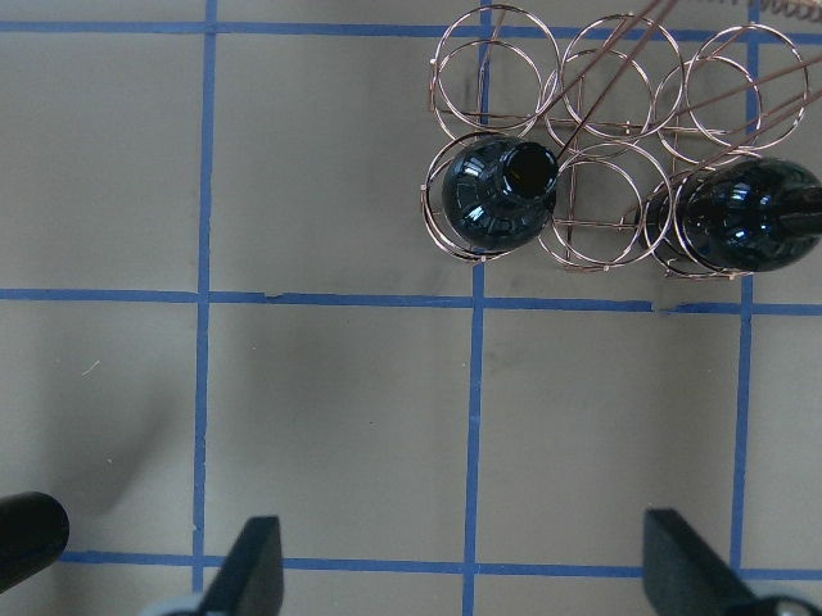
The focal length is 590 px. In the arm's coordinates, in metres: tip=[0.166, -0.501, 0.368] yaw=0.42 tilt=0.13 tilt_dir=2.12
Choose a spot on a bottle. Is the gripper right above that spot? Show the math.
Bottle: at (501, 180)
Going straight down, the gripper lands at: (436, 386)
Gap right in the image ≈ 0.028 m
Gap up in the image ≈ 0.121 m
Image right, in the arm's axes = (cos(yaw), sin(yaw)) = (cos(0.42), sin(0.42)) = (0.913, 0.408)
Image up, in the arm's axes = (-sin(yaw), cos(yaw)) = (-0.408, 0.913)
Move = gap right · image right + gap up · image up = 0.028 · (0.913, 0.408) + 0.121 · (-0.408, 0.913) = (-0.024, 0.122) m
Target = tip + move = (0.166, -0.501) + (-0.024, 0.122) = (0.142, -0.379) m
Length of the move = √((-0.024)² + 0.122²) = 0.124 m
Lined up (within 0.02 m)? 0.124 ≥ 0.02, so no
